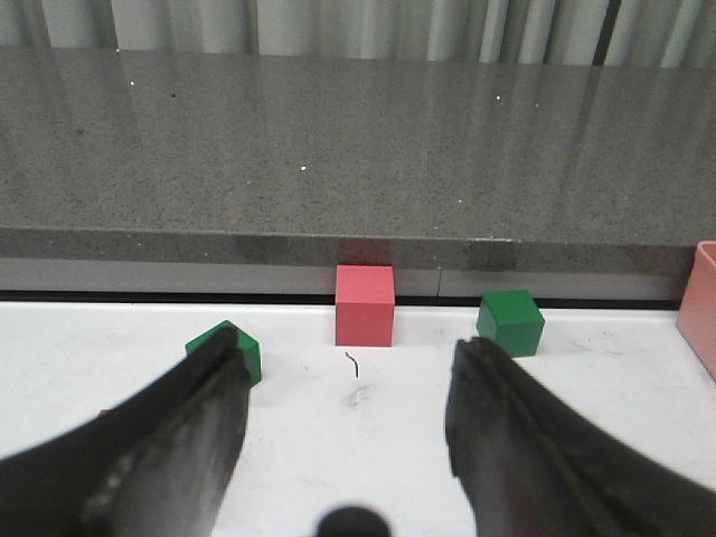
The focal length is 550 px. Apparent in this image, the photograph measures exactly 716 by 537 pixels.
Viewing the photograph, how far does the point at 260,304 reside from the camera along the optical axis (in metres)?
0.62

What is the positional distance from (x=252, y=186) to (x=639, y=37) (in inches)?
35.17

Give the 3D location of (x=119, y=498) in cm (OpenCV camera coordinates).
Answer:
(-2.8, 3.0, 6.6)

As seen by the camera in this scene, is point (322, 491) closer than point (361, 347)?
Yes

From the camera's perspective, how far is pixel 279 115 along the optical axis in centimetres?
83.3

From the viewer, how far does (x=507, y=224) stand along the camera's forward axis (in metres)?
0.60

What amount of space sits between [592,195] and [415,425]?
35.8cm

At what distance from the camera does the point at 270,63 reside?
1.04m

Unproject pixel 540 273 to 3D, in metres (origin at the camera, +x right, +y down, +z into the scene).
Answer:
(0.201, 0.033, 0.609)

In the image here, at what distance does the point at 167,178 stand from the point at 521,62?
0.78 m

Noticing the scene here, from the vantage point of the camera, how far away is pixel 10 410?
1.619ft

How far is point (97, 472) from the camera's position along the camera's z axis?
0.07 metres

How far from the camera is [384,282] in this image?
0.56 metres

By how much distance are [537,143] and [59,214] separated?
0.61m

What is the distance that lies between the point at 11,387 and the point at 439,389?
1.314ft

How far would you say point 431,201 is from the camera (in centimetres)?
63.4

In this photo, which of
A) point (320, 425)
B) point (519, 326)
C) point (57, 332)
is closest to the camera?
point (320, 425)

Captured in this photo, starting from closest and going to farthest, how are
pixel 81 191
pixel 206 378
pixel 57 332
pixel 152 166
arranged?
pixel 206 378
pixel 57 332
pixel 81 191
pixel 152 166

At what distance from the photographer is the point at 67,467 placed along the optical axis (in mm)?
67

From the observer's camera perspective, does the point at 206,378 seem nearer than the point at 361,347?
Yes

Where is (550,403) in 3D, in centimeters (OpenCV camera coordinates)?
(3.0, 2.5, 8.8)

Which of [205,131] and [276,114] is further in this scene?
[276,114]

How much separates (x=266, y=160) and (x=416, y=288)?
0.843ft
